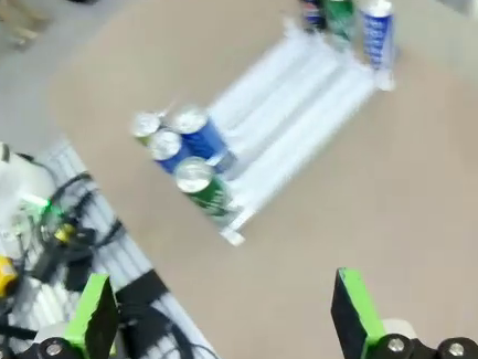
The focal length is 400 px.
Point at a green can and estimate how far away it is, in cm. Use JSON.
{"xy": [339, 6], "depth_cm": 61.9}
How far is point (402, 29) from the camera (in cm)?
179.3
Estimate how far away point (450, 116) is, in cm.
58.6
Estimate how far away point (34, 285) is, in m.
0.86
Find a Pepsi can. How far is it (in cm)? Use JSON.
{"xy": [168, 149], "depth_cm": 55.5}
